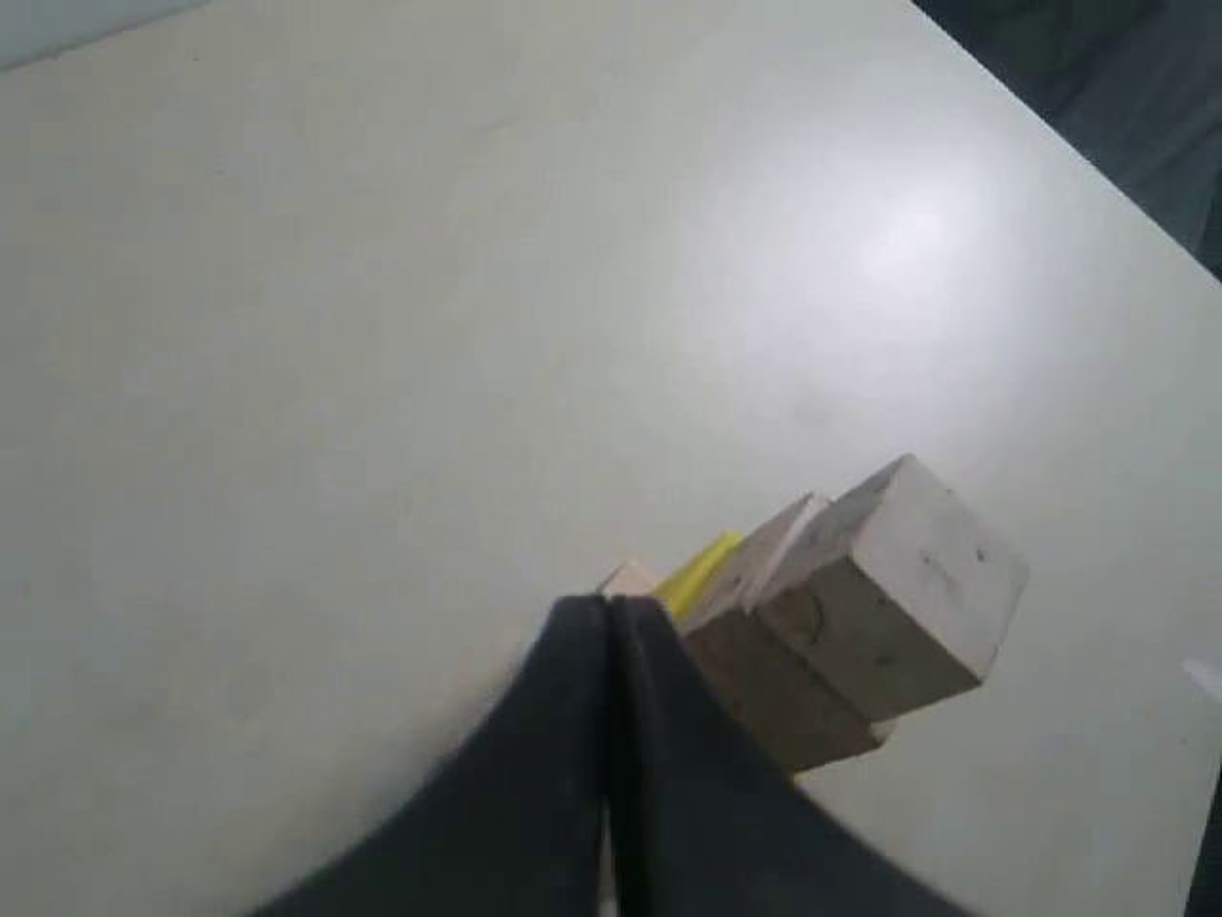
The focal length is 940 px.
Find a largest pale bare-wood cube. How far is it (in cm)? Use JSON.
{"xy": [898, 591], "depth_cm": 20.4}
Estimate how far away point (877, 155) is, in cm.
68.2
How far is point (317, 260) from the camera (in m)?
0.45
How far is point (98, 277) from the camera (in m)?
0.40
